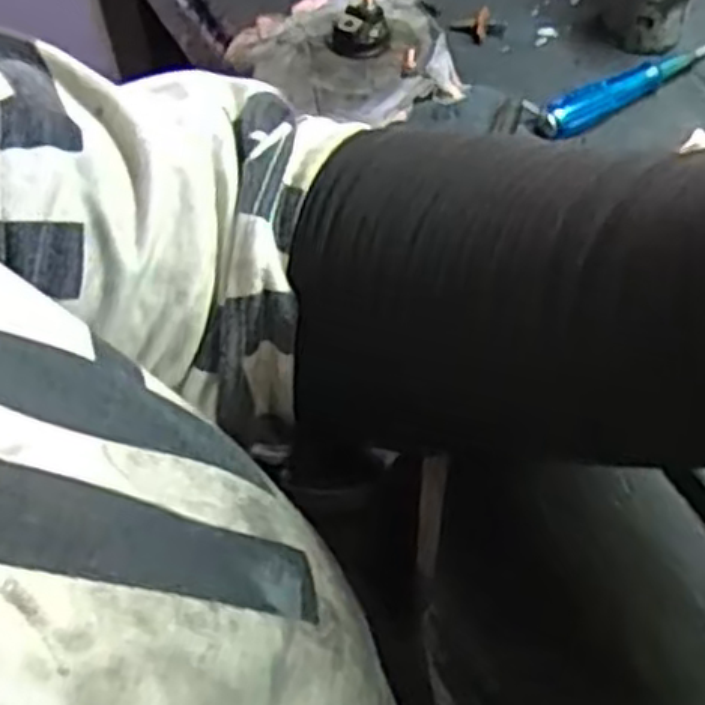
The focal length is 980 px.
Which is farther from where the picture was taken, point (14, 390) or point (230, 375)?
point (230, 375)

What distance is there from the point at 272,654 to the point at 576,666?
0.12m

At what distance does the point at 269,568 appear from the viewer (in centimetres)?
21.9

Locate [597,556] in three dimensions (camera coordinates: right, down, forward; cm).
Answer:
(7.1, 5.9, 28.1)

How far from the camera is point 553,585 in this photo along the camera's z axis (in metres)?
0.29

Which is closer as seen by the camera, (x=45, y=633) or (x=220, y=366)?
(x=45, y=633)

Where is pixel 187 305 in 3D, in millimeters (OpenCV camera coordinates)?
(-43, -13, 261)

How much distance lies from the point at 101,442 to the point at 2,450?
2.6cm

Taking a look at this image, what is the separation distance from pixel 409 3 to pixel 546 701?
633 mm

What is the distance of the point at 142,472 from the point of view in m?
0.22

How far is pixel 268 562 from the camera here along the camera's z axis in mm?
220

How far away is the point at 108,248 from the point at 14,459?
0.07m

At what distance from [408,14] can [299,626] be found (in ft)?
2.21

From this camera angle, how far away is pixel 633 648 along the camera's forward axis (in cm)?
27.3

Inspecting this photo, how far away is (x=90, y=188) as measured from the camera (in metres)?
0.25

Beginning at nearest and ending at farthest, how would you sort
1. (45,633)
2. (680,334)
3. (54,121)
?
(680,334) → (45,633) → (54,121)

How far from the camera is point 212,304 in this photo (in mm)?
265

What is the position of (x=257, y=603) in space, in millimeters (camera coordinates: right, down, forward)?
(-19, 52, 212)

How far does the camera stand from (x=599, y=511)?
28.1cm

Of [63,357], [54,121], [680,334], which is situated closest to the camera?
[680,334]

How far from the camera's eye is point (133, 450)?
219 millimetres

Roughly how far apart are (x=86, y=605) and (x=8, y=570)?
16mm

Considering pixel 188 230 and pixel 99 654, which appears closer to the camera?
pixel 99 654
